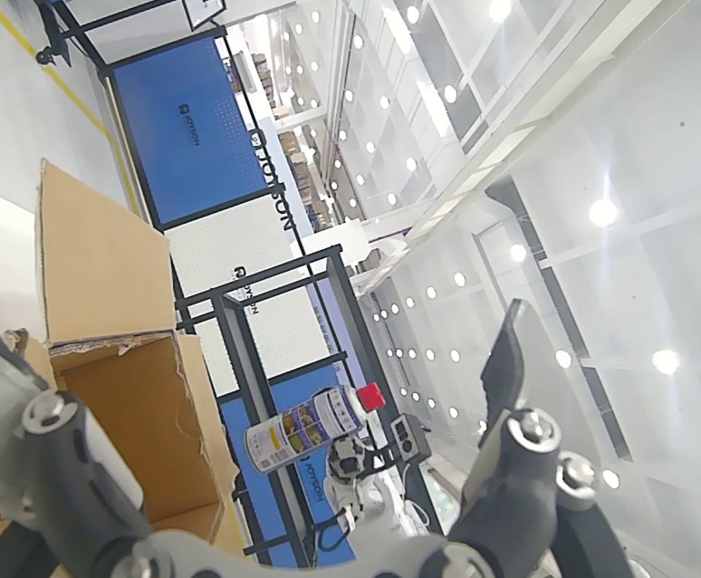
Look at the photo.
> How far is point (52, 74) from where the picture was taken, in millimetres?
2425 mm.
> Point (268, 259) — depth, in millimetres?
3331 mm.
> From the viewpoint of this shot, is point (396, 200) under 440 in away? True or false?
True.
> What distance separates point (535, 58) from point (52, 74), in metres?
4.335 m.
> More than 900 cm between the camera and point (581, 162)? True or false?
False.
